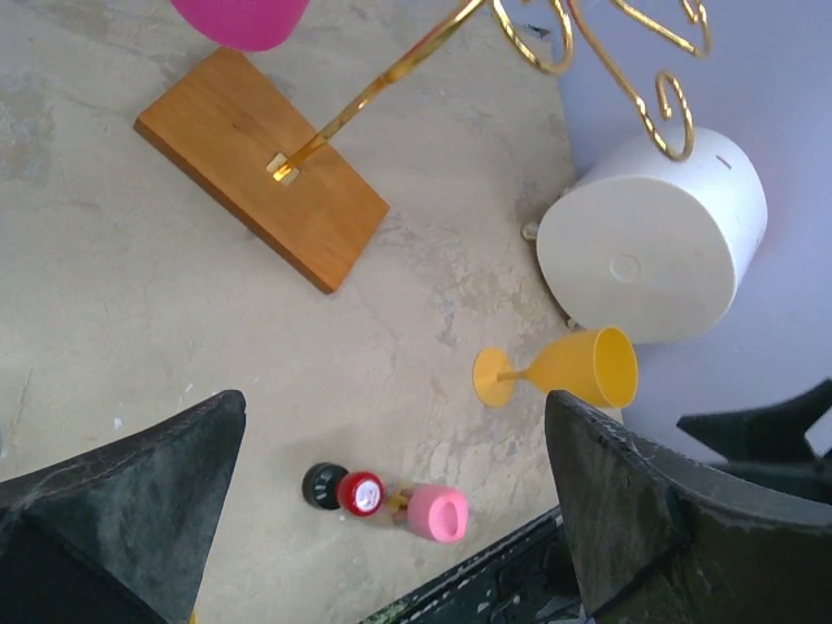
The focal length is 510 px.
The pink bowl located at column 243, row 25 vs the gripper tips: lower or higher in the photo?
higher
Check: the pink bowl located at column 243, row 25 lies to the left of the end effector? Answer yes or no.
yes
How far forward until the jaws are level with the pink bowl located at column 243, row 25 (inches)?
8.5
